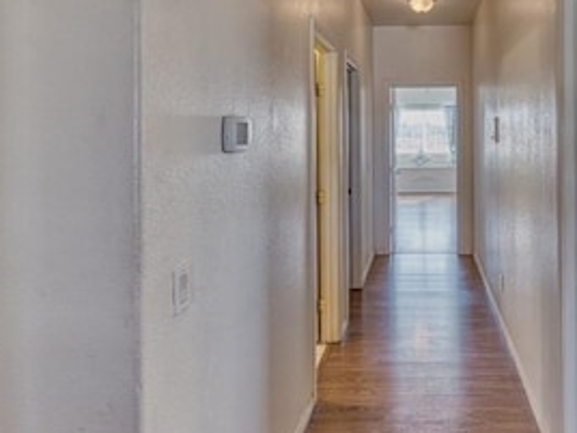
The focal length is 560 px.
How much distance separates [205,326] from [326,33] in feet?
7.13

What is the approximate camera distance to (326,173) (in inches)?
153

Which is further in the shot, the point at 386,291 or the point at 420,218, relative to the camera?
the point at 420,218

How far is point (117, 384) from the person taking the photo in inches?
52.9

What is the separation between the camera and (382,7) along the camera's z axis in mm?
5121

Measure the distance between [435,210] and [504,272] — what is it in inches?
265

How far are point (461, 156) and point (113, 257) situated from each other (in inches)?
208

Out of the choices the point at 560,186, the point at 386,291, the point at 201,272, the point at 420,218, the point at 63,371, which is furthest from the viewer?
the point at 420,218

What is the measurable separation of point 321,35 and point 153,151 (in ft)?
6.87

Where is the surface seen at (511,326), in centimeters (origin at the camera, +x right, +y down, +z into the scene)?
(144, 70, 347)

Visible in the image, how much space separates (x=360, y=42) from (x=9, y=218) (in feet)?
13.3

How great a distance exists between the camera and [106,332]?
1333 mm

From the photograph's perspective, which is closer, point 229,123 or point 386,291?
point 229,123

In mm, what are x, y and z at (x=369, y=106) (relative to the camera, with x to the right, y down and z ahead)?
(846, -1116, 5501)

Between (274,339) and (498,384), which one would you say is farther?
(498,384)

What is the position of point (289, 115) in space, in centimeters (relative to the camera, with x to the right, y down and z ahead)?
(3, -47, 254)

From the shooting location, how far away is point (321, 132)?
3.88 metres

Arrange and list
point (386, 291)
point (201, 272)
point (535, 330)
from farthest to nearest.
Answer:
point (386, 291)
point (535, 330)
point (201, 272)

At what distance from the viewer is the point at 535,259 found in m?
2.67

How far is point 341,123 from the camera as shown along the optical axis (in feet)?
13.1

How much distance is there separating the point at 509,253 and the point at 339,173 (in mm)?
1309

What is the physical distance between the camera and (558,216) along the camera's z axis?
2.11 metres

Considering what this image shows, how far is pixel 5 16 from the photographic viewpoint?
50.0 inches
